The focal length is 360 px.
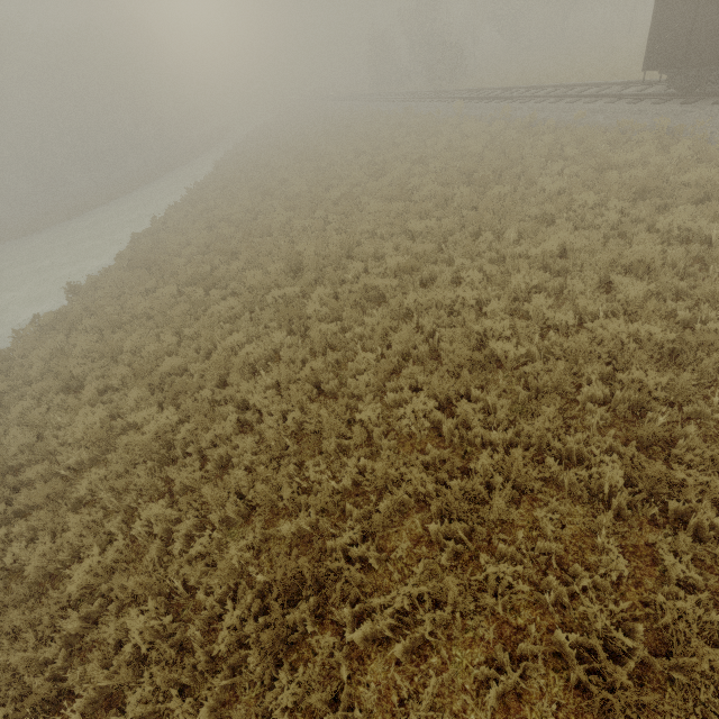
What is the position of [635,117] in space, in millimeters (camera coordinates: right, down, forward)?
(9800, -8602, 12773)

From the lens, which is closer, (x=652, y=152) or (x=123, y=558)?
(x=123, y=558)

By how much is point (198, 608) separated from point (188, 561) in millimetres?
662

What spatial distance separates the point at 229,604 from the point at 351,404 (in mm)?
3553

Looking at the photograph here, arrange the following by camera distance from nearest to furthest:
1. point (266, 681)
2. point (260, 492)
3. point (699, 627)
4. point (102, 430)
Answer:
1. point (699, 627)
2. point (266, 681)
3. point (260, 492)
4. point (102, 430)

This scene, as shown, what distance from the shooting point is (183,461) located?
267 inches

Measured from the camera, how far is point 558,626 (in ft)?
12.5

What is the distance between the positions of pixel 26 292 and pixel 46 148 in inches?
1330

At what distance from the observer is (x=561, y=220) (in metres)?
9.13

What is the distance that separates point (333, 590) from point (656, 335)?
19.9ft

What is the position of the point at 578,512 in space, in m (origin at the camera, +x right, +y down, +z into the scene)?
(2.77, 1.94, 4.55)

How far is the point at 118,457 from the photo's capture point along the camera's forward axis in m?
7.34

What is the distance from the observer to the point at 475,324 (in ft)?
21.8

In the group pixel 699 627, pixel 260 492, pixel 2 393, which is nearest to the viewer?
pixel 699 627

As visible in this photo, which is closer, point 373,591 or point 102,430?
point 373,591

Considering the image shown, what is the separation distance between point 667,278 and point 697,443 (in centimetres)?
374

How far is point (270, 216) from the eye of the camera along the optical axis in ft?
55.2

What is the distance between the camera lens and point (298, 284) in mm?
10336

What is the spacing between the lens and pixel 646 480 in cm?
418

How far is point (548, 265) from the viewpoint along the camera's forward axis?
8.32m

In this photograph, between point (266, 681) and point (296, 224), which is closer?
point (266, 681)
